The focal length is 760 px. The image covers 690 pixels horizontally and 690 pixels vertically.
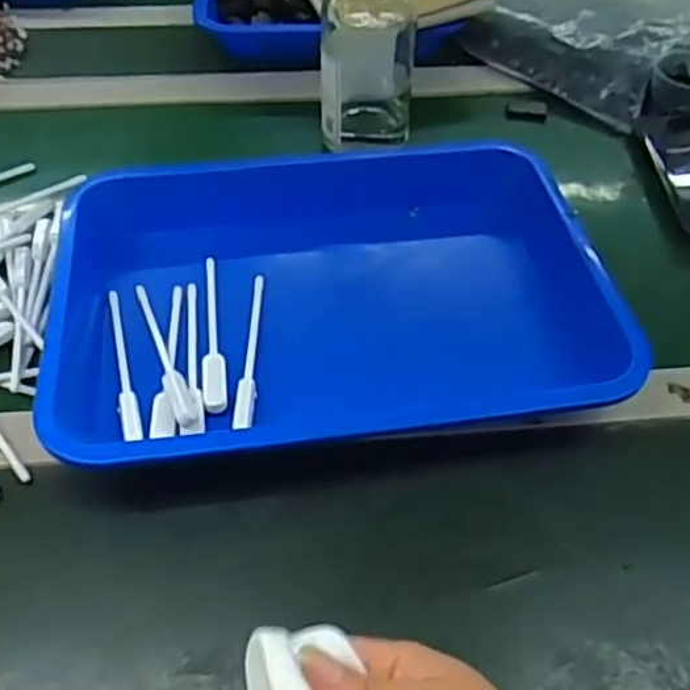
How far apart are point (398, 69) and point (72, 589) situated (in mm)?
473

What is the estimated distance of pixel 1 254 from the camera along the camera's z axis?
56.5 cm

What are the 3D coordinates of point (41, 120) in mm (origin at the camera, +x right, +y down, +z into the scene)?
(-287, -213, 725)

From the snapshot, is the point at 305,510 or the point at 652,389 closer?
the point at 305,510

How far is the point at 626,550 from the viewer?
425mm

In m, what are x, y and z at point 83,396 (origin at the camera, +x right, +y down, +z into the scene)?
(-0.166, 0.033, 0.487)

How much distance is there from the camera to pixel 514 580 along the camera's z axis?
419 mm

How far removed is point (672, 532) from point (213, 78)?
0.603 meters

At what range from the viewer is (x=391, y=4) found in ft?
2.304

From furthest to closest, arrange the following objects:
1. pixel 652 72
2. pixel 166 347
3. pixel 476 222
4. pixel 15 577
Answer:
pixel 652 72
pixel 476 222
pixel 166 347
pixel 15 577

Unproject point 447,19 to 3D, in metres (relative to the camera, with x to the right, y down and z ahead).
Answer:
(0.098, -0.311, 0.726)

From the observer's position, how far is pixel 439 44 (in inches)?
29.62

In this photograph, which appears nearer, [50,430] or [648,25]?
[50,430]

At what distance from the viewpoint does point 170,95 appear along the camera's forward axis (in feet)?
2.493

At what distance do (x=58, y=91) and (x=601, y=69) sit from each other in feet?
1.717

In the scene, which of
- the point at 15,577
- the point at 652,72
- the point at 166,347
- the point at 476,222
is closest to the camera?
the point at 15,577

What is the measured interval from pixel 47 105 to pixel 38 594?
49.9 cm

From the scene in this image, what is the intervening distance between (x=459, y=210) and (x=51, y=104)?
1.341 feet

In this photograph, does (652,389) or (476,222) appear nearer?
(652,389)

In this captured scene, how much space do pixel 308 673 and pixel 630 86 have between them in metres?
0.617

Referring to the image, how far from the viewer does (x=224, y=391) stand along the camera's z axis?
48.7cm

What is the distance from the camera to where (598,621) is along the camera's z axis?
40.3 centimetres

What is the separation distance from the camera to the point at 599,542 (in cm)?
42.5
